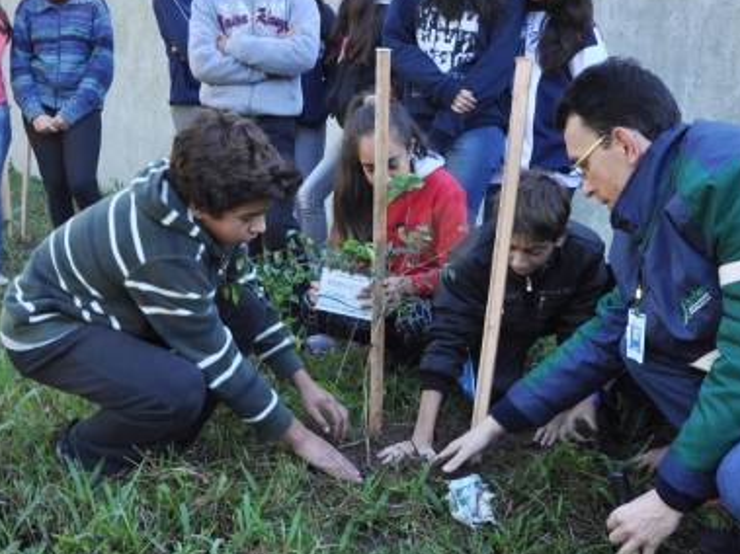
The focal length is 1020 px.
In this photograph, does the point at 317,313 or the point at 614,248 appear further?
the point at 317,313

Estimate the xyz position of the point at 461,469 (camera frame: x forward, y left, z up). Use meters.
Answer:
(3.01, -0.27, -0.57)

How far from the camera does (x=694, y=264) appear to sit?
88.2 inches

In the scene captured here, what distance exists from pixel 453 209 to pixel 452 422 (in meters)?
0.77

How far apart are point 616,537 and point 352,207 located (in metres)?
1.80

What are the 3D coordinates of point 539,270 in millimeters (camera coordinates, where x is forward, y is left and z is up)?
(3344, -564, 23)

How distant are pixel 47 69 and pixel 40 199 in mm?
3642

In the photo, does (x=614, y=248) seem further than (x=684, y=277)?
Yes

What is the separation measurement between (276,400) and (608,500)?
0.99 metres

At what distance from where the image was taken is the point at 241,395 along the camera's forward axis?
9.27 ft

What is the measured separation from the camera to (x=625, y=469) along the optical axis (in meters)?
3.00

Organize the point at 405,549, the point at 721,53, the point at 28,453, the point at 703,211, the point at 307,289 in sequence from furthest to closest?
the point at 721,53 > the point at 307,289 > the point at 28,453 > the point at 405,549 > the point at 703,211

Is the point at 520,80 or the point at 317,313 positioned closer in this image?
the point at 520,80

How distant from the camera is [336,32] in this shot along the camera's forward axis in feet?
17.4

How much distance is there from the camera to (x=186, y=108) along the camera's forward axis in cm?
569

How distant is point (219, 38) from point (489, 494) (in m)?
2.94

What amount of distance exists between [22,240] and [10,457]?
424 cm

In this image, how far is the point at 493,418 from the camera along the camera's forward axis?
2794 mm

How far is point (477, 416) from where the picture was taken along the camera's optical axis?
301 cm

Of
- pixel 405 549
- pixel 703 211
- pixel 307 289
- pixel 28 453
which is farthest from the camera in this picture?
pixel 307 289

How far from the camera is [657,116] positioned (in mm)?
2300

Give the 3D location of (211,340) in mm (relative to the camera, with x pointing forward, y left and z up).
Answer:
(2812, 430, -174)

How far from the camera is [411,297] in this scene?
10.7ft
